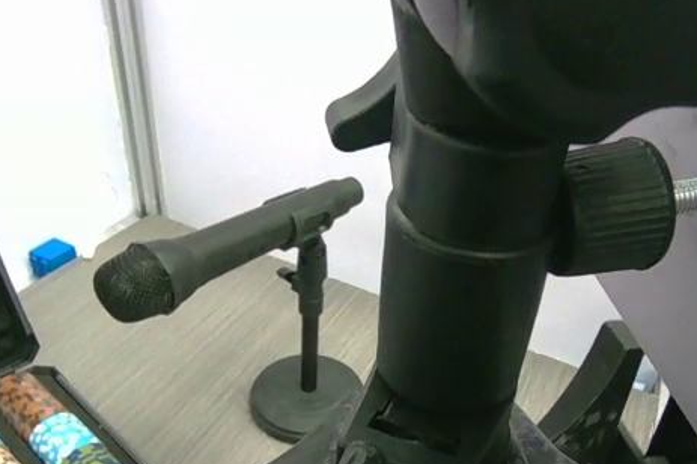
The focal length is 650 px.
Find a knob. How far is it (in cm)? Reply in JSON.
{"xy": [616, 186], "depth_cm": 8.9}
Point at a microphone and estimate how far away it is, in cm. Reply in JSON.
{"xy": [151, 276], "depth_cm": 39.7}
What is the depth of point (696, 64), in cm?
6.1
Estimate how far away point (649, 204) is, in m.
0.089
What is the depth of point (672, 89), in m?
0.063
